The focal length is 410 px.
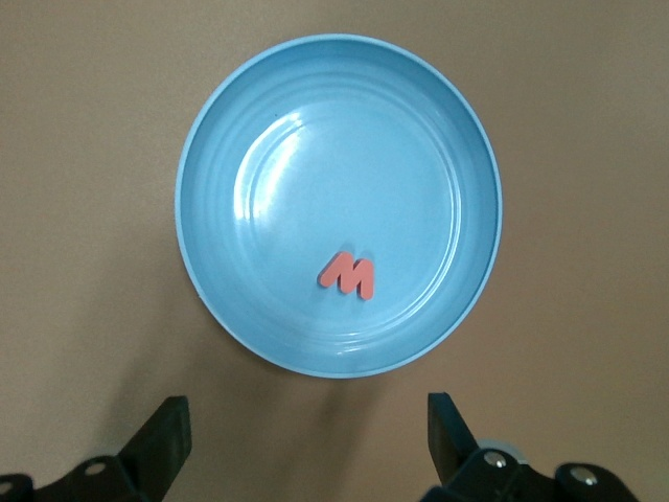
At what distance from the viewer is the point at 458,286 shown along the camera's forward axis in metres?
0.267

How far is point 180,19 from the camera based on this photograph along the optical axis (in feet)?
0.755

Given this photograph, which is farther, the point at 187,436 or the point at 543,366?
the point at 543,366

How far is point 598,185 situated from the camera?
1.037ft

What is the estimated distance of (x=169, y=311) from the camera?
23.5 centimetres

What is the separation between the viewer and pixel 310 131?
0.817 feet

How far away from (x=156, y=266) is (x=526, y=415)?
284mm

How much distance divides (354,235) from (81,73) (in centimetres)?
17.9

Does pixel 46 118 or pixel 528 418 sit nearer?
pixel 46 118

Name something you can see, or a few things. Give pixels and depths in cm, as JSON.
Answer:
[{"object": "sky blue plate", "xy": [209, 209], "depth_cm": 22.9}]

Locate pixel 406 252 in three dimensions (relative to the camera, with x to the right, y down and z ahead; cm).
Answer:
(4.6, 0.0, 26.8)

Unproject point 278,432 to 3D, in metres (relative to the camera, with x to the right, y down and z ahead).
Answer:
(-0.037, 0.114, 0.255)

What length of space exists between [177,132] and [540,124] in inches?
10.03

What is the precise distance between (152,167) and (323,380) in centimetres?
16.6

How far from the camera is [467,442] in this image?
0.115 meters

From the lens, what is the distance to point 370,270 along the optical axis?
0.254 meters

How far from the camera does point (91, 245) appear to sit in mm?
222

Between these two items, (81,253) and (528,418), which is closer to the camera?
(81,253)
